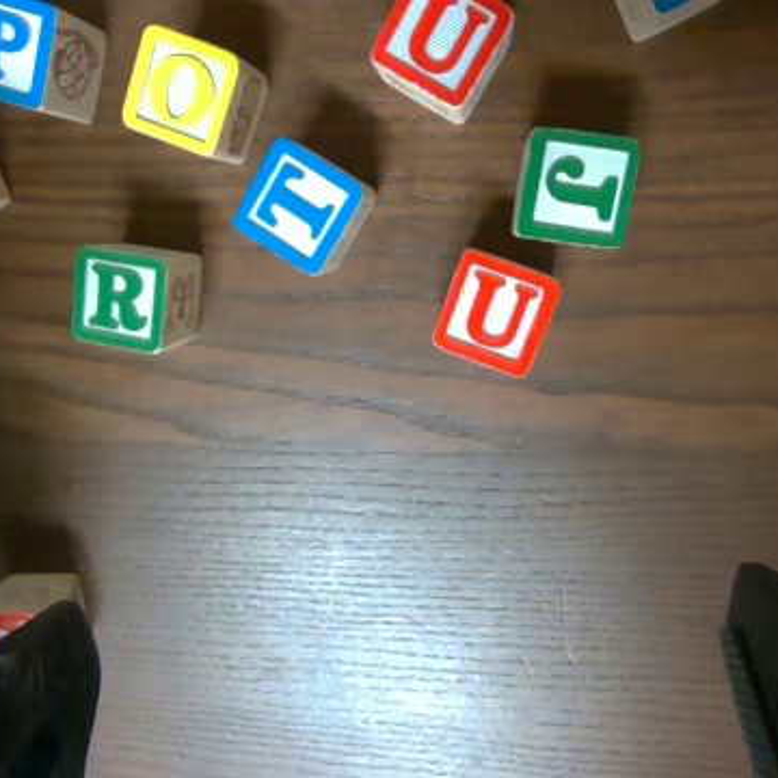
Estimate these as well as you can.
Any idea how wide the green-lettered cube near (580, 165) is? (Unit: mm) About 30 mm, judging by the image.
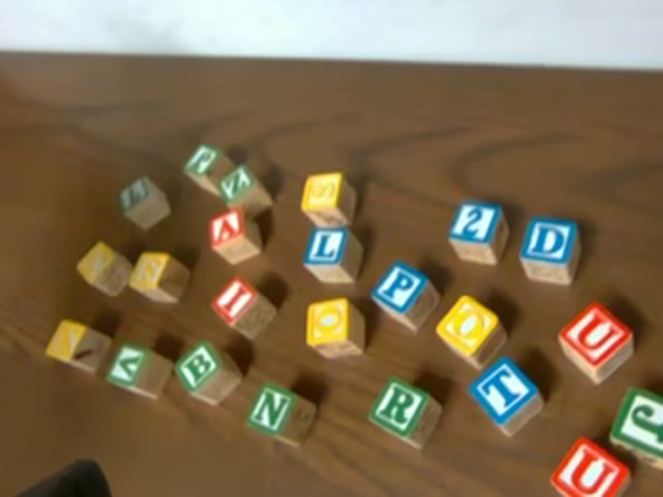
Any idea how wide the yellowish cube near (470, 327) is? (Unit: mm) About 38 mm, judging by the image.
